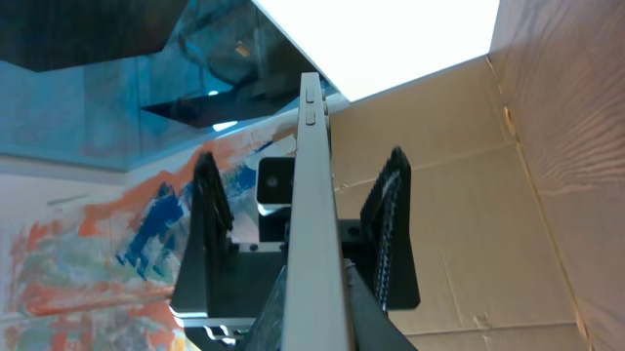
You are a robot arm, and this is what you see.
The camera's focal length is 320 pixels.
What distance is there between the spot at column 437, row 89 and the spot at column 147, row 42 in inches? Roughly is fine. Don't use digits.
Twenty-five inches

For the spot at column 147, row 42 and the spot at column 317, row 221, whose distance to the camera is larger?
The spot at column 147, row 42

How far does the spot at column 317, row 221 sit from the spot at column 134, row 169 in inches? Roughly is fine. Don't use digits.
Forty-nine inches

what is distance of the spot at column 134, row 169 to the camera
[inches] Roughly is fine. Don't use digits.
Forty-six inches

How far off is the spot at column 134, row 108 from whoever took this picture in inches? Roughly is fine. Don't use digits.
Thirty-one inches

